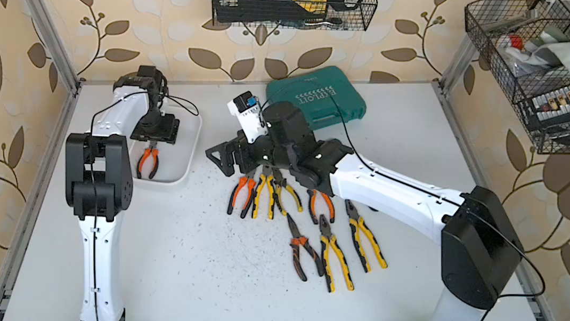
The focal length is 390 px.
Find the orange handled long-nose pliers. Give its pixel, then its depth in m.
(297, 241), 0.903 m
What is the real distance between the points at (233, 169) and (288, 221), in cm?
26.7
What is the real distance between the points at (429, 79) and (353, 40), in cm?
31.8
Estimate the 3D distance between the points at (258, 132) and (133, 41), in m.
0.574
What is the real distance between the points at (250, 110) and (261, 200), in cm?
33.7
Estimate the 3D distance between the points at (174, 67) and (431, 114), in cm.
78.5
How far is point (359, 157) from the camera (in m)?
0.606
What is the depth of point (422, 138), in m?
1.104
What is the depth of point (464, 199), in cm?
49.3
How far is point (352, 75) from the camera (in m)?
1.233
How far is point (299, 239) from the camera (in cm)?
90.0
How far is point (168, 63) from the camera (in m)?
1.211
